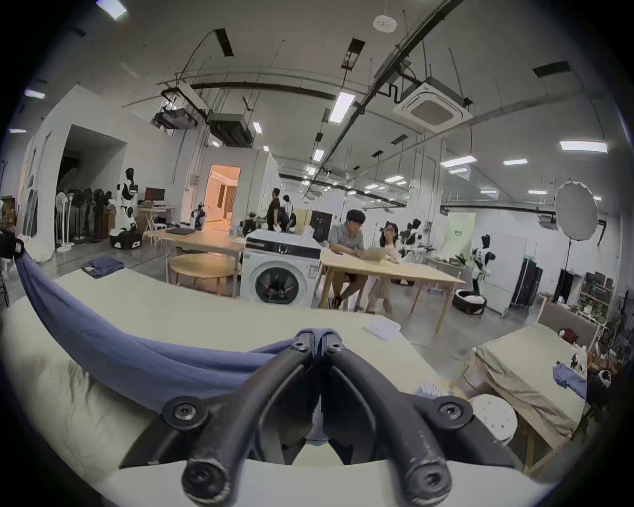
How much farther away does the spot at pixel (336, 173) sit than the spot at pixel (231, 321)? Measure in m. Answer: about 7.27 meters
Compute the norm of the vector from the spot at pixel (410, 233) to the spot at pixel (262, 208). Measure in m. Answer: about 5.07 meters
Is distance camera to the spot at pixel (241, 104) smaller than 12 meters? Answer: yes
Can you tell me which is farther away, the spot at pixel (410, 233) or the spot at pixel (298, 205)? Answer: the spot at pixel (298, 205)
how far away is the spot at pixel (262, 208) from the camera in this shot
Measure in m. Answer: about 6.59 meters
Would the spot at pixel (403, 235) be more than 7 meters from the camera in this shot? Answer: no
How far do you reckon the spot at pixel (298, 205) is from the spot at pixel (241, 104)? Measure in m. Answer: about 4.94 meters
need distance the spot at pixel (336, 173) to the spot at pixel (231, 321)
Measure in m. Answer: about 8.35 meters
